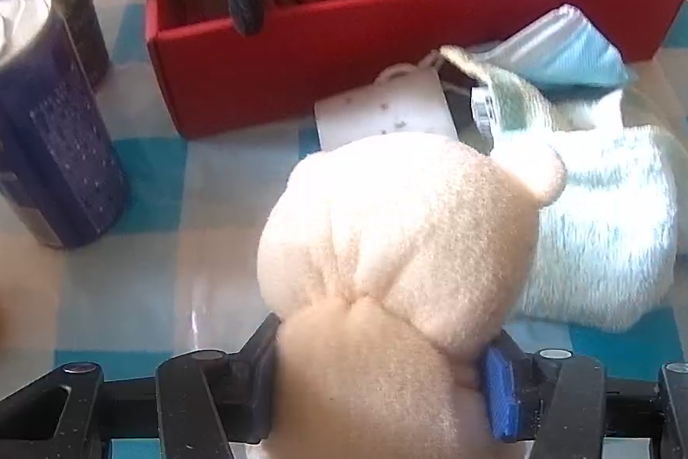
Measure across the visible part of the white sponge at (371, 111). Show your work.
Actual span: about 5.7 cm
Opposite edges: (316, 121), (445, 99)
Apparent span = sqrt((445 - 316)^2 + (121 - 99)^2) = 131 px
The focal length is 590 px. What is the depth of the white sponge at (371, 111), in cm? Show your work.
Distance = focal length * actual span / apparent span = 590 * 5.7 / 131 = 25.7 cm
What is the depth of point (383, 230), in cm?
12.6
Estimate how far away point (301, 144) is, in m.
0.28
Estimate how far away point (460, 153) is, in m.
0.14
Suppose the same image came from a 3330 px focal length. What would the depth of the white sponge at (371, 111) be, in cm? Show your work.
Distance = focal length * actual span / apparent span = 3330 * 5.7 / 131 = 144.9 cm
